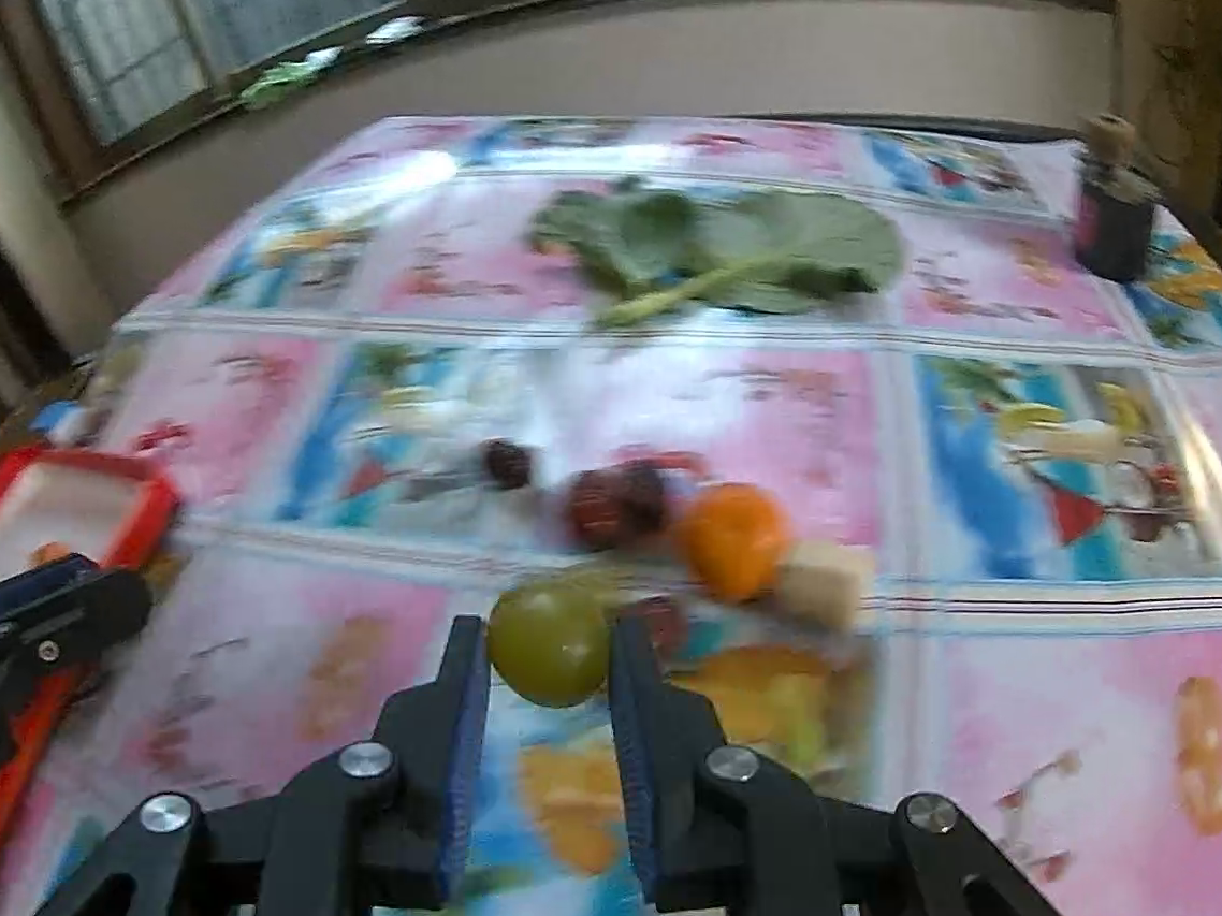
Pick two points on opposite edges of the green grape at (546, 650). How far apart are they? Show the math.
Physical size: about 2.5 cm
Endpoints: (536, 704), (562, 573)
Size in pixels = sqrt((562 - 536)^2 + (704 - 573)^2) = 134 px
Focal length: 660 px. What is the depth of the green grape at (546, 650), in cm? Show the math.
Depth = focal length * physical size / size in pixels = 660 * 2.5 / 134 = 12.3 cm
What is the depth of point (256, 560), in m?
0.28
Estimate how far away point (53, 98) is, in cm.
136.2
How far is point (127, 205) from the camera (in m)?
1.54
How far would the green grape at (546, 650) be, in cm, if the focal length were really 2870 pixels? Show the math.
Depth = focal length * physical size / size in pixels = 2870 * 2.5 / 134 = 53.5 cm
